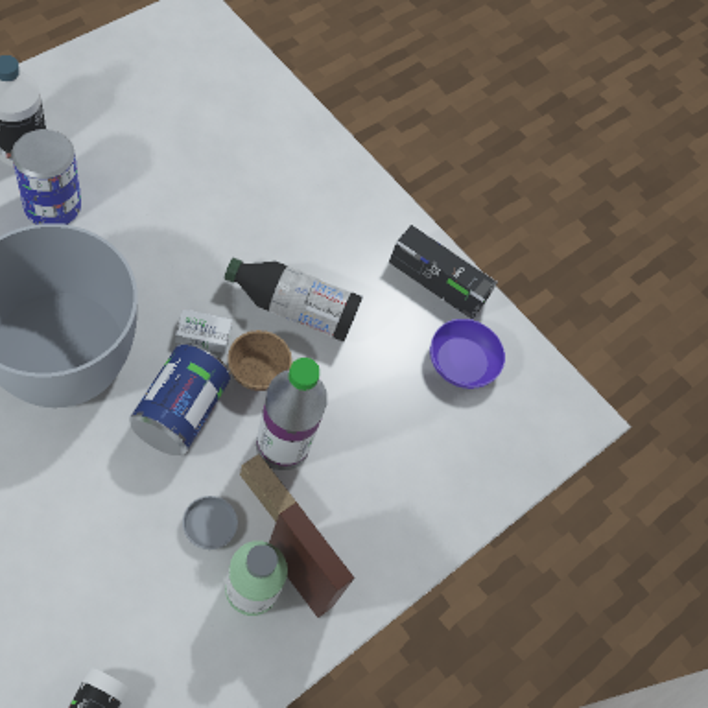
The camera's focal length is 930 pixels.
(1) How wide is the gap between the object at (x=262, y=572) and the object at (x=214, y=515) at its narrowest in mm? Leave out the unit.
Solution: 24
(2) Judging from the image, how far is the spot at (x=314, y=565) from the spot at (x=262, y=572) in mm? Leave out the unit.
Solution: 51
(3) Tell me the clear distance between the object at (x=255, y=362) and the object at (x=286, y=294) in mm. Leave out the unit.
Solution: 32
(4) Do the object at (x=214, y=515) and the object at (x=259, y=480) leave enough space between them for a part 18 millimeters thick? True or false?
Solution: True
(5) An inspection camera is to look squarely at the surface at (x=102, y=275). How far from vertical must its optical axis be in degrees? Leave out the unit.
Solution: 81
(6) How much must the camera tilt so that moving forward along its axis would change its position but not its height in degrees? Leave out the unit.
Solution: 61
